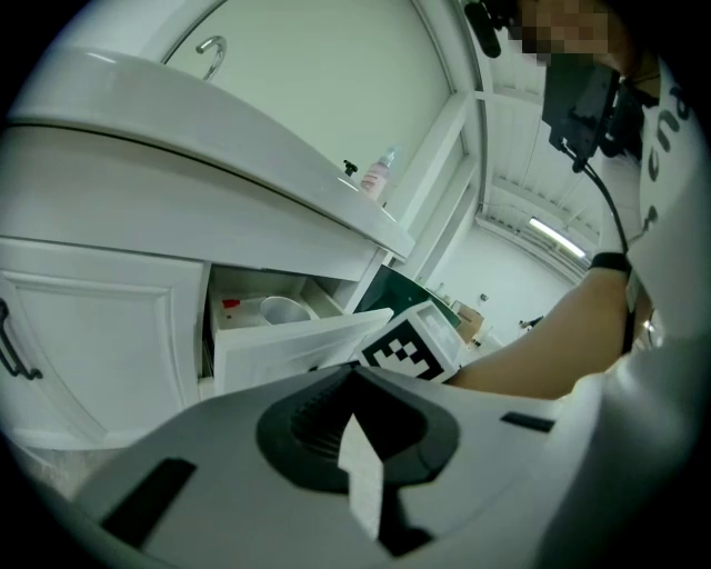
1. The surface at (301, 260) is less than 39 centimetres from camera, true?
Yes.
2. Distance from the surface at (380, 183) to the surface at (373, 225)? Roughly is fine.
15 centimetres.
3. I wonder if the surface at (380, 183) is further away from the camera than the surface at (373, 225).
Yes.
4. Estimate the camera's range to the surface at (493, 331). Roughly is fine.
295 centimetres.
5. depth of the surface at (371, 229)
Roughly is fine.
24 centimetres.
